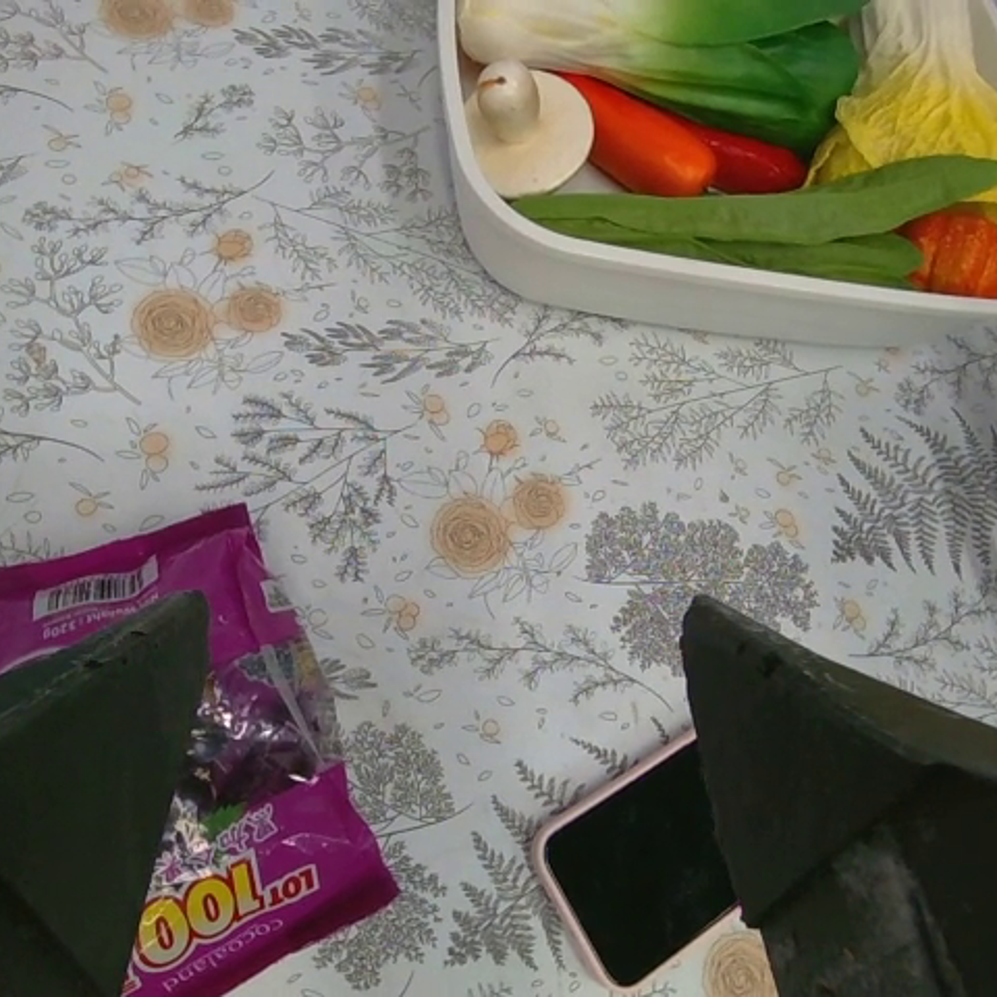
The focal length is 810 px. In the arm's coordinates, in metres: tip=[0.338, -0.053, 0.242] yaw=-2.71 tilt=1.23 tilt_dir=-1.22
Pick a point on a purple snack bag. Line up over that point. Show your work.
Purple snack bag: at (268, 863)
Where the gripper would land: (336, 727)
Error right in the image: about -0.025 m
Error up in the image: about -0.051 m
Image right, in the arm's axes = (cos(yaw), sin(yaw)) = (cos(-2.71), sin(-2.71)) = (-0.908, -0.418)
Image up, in the arm's axes = (-sin(yaw), cos(yaw)) = (0.418, -0.908)
Move = error right * image right + error up * image up = -0.025 * (-0.908, -0.418) + (-0.051) * (0.418, -0.908) = (0.001, 0.057) m
New position = tip + move = (0.338, -0.053) + (0.001, 0.057) = (0.339, 0.004) m
Distance to move = sqrt(0.001^2 + 0.057^2) = 0.057 m
Lined up already (within 0.02 m)? 0.057 >= 0.02, so no
